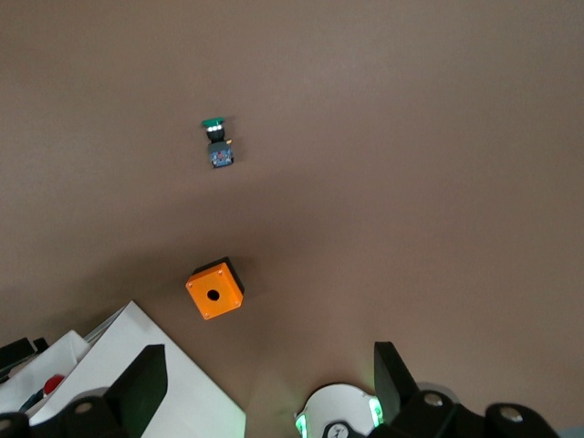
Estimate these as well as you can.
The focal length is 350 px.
### Please report the distance between the lens and the spot at (268, 119).
about 59.2 centimeters

### Give the depth of the red button at (54, 381) relative to the camera.
about 48.8 centimeters

### Judging from the image, how far is the red button at (54, 381) from the spot at (176, 424)?
about 19.8 centimeters

